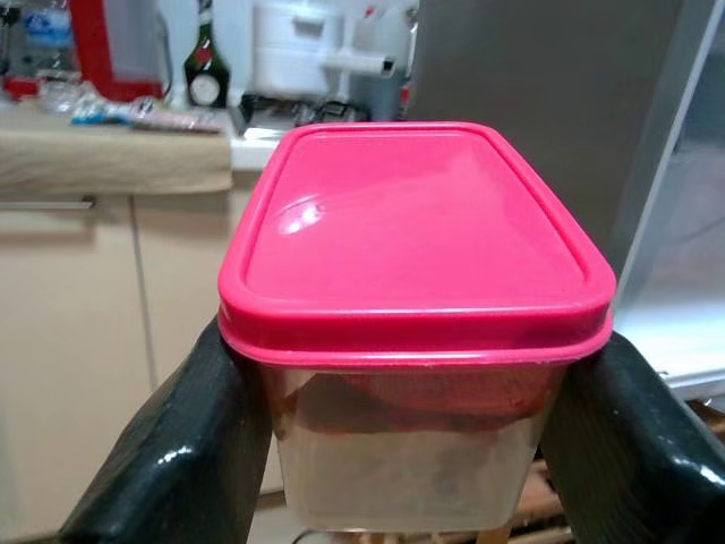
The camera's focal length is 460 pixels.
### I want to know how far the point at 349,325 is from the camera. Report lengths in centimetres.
6.3 cm.

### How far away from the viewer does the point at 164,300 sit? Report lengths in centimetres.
69.2 cm.

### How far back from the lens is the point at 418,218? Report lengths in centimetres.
9.1 cm.

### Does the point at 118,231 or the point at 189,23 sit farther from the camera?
The point at 189,23.

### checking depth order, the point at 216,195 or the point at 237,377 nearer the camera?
The point at 237,377.

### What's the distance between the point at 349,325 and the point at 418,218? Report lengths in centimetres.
3.5 cm.

